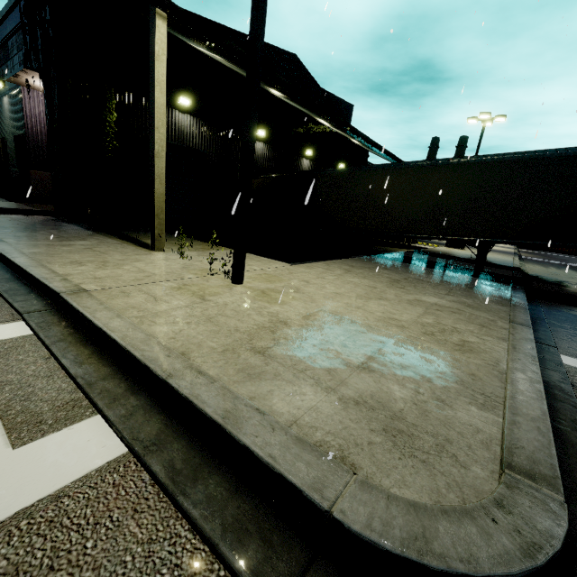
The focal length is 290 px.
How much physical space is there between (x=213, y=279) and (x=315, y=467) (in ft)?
14.6

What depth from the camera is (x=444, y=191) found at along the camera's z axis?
34.1ft

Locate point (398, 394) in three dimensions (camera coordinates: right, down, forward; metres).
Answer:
(1.01, 0.98, 2.66)

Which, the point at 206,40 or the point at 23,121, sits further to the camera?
the point at 23,121

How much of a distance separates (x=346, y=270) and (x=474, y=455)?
21.8 feet

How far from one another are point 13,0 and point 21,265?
13.6m

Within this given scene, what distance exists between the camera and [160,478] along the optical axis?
5.95 ft

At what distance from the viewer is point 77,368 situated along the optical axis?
109 inches

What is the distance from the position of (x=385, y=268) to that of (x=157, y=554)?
9.29m

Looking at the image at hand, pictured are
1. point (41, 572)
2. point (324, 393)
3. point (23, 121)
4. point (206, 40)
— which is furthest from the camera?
point (23, 121)

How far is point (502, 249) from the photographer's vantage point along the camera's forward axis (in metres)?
34.3

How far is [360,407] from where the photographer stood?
2402 mm

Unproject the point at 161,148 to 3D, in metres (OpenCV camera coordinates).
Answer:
(-3.06, -3.38, 6.96)

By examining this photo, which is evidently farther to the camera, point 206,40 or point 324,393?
point 206,40

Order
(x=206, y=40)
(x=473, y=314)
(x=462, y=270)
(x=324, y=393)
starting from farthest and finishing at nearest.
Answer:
(x=462, y=270)
(x=206, y=40)
(x=473, y=314)
(x=324, y=393)

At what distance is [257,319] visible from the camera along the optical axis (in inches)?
156

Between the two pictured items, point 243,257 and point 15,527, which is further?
point 243,257

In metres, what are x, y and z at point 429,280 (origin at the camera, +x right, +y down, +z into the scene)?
(4.12, -0.22, 8.42)

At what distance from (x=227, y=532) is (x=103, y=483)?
87cm

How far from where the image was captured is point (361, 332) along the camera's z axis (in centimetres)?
400

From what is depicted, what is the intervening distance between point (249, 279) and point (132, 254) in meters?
3.07

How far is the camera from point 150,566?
143cm

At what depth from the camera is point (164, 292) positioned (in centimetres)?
456
